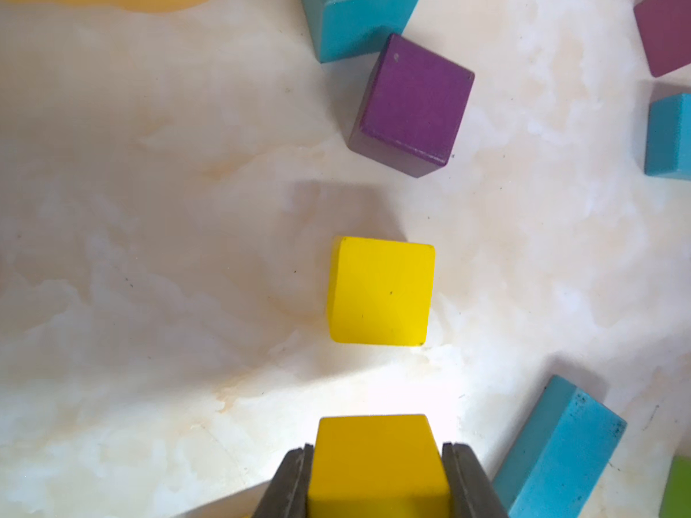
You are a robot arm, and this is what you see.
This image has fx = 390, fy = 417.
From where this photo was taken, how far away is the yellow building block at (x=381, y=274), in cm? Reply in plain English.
The camera is separated from the yellow building block at (x=381, y=274) by 11.7 centimeters.
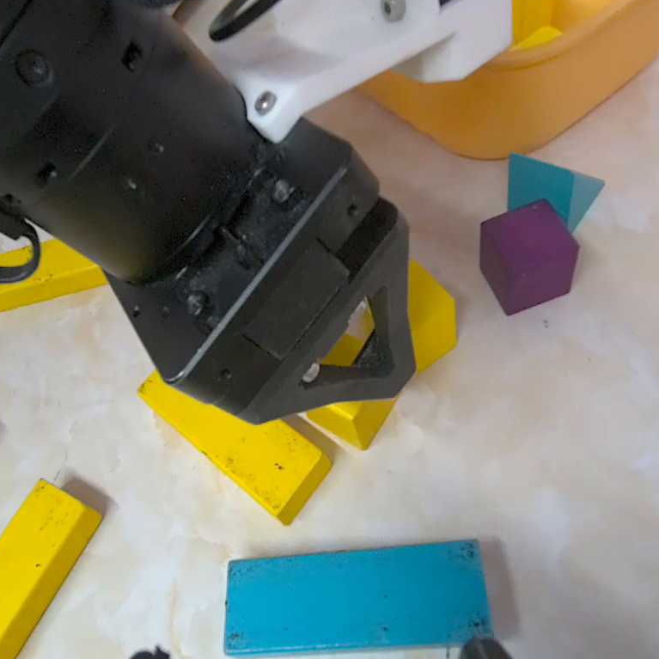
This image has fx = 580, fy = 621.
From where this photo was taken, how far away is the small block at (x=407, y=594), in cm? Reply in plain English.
The camera is separated from the small block at (x=407, y=594) by 19.4 centimeters.
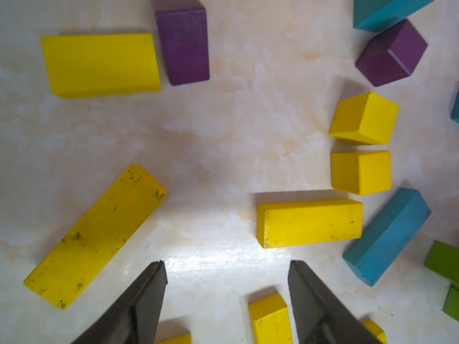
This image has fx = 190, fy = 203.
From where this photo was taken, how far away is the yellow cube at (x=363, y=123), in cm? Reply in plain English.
The camera is separated from the yellow cube at (x=363, y=123) by 14.1 centimeters.
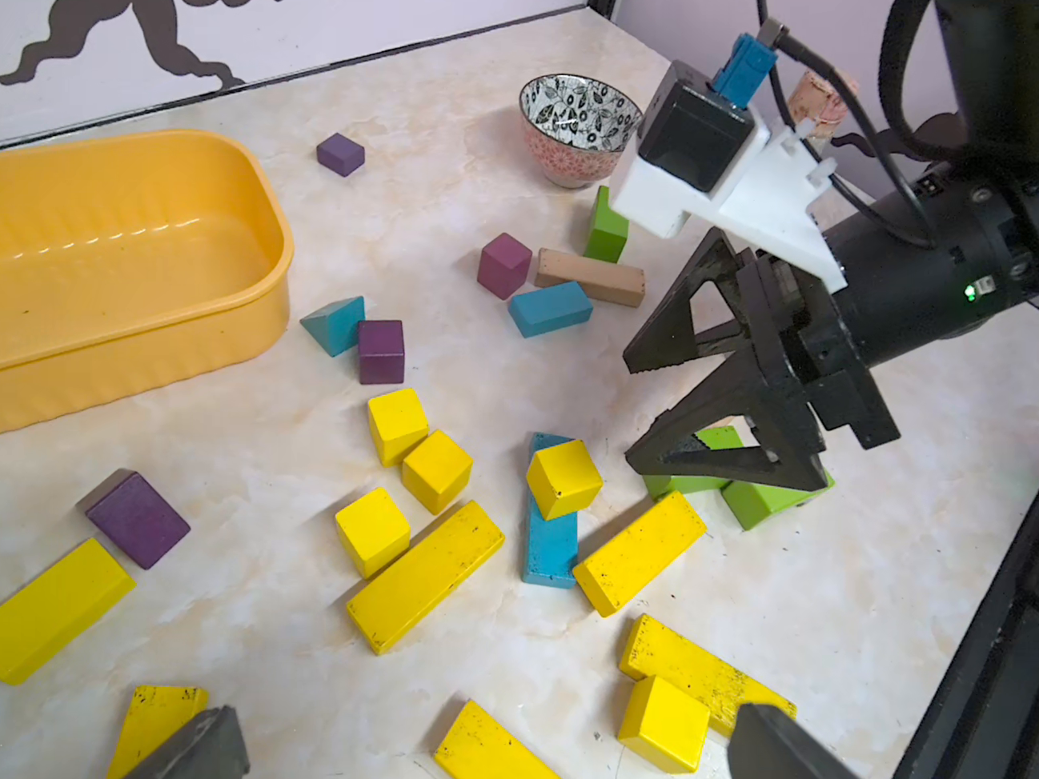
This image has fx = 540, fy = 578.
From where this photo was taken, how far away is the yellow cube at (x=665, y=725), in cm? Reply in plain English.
The camera is separated from the yellow cube at (x=665, y=725) by 25.7 centimeters.
